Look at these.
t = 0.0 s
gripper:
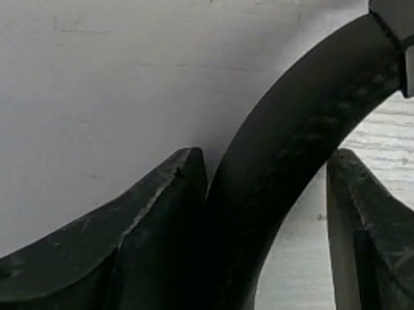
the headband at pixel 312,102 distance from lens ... 112 mm
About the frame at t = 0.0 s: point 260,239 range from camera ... 122 mm
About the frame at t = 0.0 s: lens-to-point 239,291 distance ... 128 mm
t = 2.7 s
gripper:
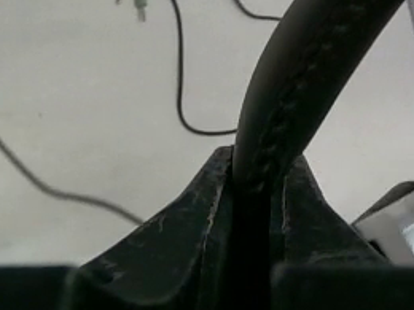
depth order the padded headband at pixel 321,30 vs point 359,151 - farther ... point 359,151
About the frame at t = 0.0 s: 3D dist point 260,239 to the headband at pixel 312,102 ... 29 mm
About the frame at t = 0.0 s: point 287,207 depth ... 120 mm
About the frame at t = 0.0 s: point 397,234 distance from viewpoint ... 88 mm
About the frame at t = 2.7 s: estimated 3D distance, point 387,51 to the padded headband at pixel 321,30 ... 719 mm
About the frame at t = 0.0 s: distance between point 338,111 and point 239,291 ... 42 mm
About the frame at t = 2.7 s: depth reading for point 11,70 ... 498 mm
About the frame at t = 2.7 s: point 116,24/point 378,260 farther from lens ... point 116,24
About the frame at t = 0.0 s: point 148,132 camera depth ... 147 mm
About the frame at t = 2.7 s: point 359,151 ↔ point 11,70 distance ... 401 mm
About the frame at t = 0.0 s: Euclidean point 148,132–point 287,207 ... 42 mm
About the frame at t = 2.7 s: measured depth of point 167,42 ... 586 mm
